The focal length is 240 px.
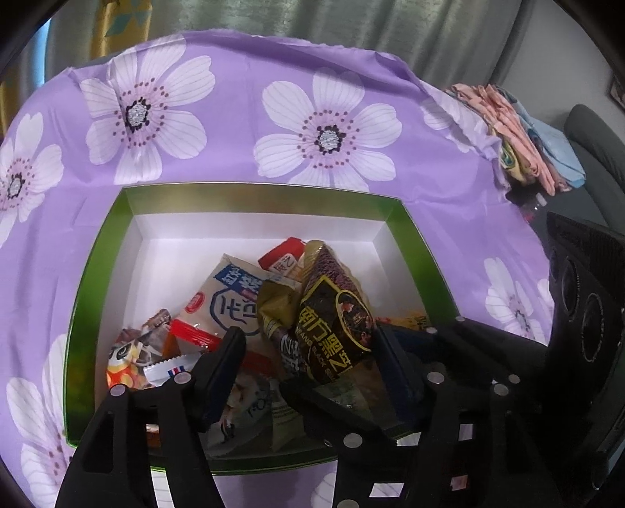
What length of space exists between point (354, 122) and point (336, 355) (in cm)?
35.4

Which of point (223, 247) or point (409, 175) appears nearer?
point (223, 247)

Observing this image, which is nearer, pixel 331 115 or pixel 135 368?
pixel 135 368

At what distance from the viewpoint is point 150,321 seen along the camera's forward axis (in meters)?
0.124

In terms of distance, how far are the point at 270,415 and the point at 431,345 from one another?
10.2 centimetres

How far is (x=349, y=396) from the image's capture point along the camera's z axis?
0.429 ft

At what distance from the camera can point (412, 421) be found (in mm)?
65

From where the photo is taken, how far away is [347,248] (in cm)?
26.6

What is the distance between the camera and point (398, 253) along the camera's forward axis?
0.235 metres

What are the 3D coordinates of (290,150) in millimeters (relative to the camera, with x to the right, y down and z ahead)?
(-30, -174, 328)

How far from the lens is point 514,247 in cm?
43.8

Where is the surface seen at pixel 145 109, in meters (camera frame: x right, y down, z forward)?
(-0.230, -0.219, 0.221)

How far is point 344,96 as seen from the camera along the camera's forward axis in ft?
1.002

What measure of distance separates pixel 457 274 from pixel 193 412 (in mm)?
327

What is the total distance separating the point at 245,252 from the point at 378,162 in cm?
27.1

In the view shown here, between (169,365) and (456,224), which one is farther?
(456,224)

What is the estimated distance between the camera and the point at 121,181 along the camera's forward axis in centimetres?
26.4
